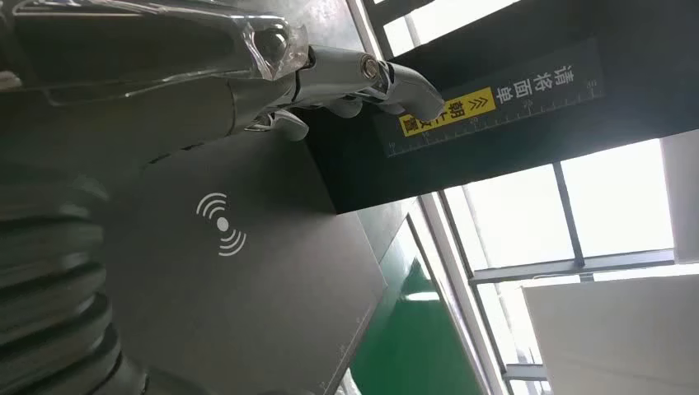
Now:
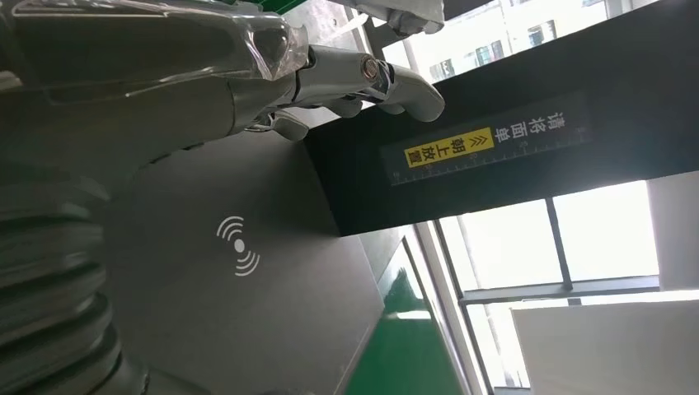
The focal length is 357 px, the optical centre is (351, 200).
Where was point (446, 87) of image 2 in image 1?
[439, 47]
